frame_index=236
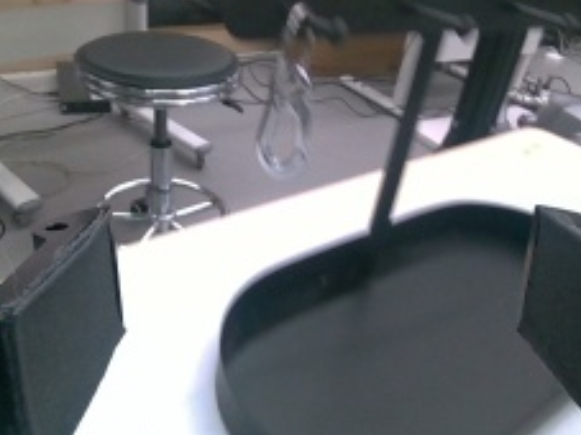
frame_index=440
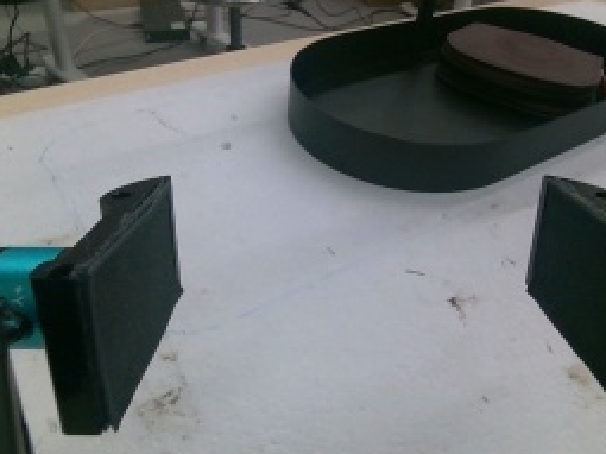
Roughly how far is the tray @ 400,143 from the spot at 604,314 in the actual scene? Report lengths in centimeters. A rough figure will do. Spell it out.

eighteen centimetres

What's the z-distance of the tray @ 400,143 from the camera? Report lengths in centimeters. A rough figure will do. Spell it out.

twenty-five centimetres

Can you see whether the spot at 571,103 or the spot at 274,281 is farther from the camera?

the spot at 571,103

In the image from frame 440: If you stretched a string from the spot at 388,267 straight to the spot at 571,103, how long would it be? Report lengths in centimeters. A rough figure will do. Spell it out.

twenty centimetres

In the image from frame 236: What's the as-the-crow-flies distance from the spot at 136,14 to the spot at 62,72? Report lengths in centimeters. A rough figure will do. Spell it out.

fifty-seven centimetres

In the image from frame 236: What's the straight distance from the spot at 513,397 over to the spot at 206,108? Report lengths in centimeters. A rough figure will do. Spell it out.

one hundred ninety-five centimetres

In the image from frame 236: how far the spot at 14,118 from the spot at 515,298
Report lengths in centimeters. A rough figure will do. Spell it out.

one hundred eighty-five centimetres

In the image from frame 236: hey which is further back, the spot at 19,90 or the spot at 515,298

the spot at 19,90

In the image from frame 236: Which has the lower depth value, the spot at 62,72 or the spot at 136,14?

the spot at 136,14

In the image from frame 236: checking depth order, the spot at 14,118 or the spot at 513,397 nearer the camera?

the spot at 513,397

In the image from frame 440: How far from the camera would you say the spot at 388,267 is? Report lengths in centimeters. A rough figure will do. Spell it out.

twenty-three centimetres

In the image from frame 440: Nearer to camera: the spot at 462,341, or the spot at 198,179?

the spot at 462,341

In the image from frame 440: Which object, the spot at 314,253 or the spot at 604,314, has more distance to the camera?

the spot at 314,253

